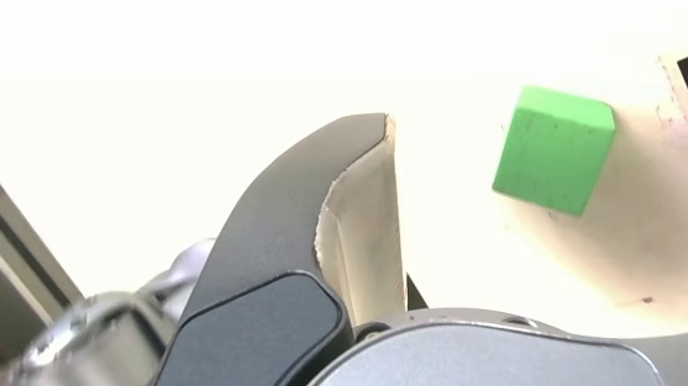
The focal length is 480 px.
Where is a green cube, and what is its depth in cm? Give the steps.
Location: (553, 149)
Endpoints: (504, 132), (603, 163)
Size in the image = sqrt((603 - 504)^2 + (163 - 132)^2) = 104 px
Physical size: about 4.0 cm
Depth = focal length * physical size / size in the image = 480 * 4.0 / 104 = 18.5 cm
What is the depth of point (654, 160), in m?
0.221
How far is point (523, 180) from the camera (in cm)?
20.2
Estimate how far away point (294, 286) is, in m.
0.070
